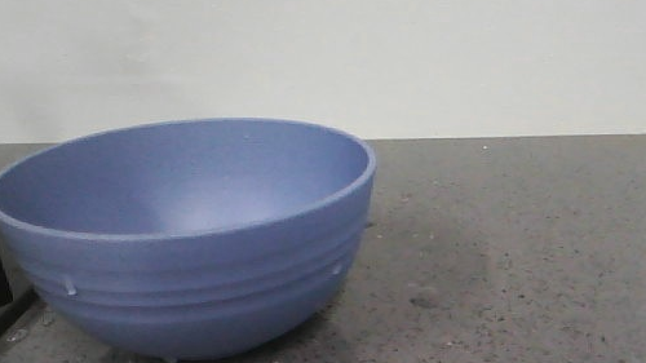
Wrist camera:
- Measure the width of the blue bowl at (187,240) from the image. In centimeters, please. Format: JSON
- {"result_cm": 11.7}
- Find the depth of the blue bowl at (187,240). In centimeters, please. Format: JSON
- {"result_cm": 18.9}
